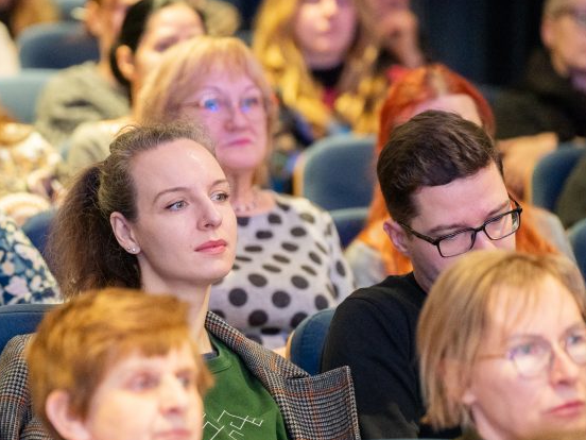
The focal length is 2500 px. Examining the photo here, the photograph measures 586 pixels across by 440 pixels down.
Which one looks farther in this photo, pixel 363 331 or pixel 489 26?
pixel 489 26

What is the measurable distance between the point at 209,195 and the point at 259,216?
4.91 feet

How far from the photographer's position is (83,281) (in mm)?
4370

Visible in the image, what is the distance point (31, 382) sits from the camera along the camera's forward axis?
319 centimetres

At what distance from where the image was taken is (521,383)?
3.24 m

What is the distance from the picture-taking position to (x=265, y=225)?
5.76 metres

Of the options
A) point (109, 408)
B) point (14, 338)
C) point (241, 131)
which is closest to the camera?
point (109, 408)

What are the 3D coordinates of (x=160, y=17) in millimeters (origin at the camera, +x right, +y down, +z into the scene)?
(-373, -571, 7067)

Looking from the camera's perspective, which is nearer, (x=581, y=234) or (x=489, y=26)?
(x=581, y=234)

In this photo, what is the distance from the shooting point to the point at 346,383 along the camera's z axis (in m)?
4.10

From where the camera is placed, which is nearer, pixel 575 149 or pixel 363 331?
pixel 363 331

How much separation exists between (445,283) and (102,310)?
0.54 metres

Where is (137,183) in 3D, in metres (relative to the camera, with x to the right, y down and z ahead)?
(-0.27, -0.06, 4.34)

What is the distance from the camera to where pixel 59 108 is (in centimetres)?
764

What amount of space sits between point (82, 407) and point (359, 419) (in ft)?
3.64

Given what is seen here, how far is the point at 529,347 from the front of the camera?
3.27m

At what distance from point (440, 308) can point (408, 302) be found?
856mm

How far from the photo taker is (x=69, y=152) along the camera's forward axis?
6672 mm

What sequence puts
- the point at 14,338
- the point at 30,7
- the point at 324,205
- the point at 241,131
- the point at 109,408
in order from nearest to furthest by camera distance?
the point at 109,408, the point at 14,338, the point at 241,131, the point at 324,205, the point at 30,7

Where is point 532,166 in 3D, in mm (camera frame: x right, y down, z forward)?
(701, -157, 7370)

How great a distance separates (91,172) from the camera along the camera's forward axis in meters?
4.52

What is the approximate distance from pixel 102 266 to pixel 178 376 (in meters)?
1.39

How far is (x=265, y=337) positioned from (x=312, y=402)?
1.35 meters
